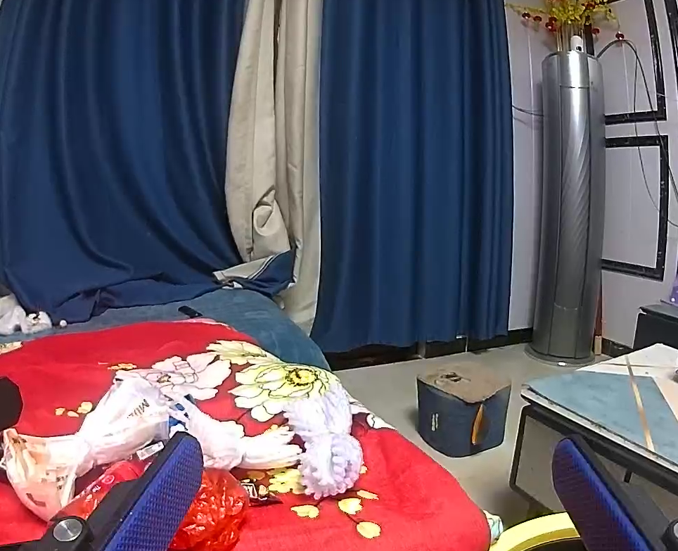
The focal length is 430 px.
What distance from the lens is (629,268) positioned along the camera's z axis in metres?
2.07

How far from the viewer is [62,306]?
1.33 m

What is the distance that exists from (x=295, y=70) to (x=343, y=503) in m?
1.85

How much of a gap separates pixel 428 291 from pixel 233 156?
1.18 meters

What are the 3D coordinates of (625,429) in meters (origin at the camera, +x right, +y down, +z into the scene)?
(0.533, 0.279, 0.638)

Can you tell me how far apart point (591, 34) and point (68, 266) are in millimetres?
3122

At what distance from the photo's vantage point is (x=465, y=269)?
89.85 inches

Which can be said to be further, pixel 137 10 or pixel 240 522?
pixel 137 10

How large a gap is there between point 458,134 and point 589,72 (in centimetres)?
89.4

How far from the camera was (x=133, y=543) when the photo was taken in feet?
0.23

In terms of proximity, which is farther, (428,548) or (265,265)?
(265,265)

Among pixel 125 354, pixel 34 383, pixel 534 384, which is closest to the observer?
pixel 34 383

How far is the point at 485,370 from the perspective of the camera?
1.50 m

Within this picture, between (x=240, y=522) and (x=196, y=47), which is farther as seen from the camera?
(x=196, y=47)

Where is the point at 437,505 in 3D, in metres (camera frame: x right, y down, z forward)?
(0.073, 0.175, 0.290)

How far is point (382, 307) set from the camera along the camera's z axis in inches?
84.20

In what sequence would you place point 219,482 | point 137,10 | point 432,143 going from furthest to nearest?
point 432,143, point 137,10, point 219,482

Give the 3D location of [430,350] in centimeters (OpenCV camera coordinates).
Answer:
(50.3, 40.7, 231.2)

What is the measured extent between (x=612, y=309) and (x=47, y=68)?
10.433 ft

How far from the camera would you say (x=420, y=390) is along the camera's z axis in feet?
4.77

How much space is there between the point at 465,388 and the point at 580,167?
4.921 feet

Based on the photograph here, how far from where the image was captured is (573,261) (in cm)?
211.0

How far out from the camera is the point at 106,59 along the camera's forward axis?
1.52 meters
